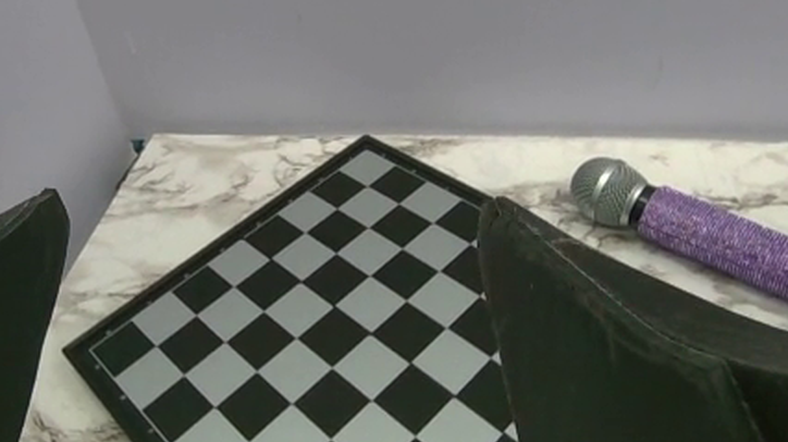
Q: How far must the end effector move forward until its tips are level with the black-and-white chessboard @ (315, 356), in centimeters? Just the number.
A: 10.9
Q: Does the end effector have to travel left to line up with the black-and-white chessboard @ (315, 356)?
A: No.
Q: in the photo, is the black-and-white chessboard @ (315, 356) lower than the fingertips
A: Yes.
